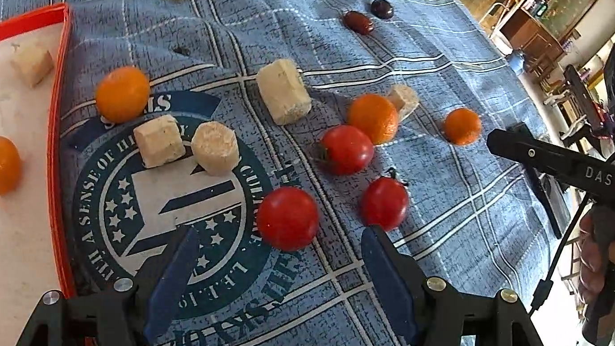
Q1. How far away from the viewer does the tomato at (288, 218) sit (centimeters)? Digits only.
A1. 13.1

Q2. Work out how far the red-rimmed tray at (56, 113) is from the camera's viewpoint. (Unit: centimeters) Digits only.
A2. 12.0

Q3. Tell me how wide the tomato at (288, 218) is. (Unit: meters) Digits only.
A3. 0.032

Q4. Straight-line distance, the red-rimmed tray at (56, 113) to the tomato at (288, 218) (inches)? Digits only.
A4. 5.7

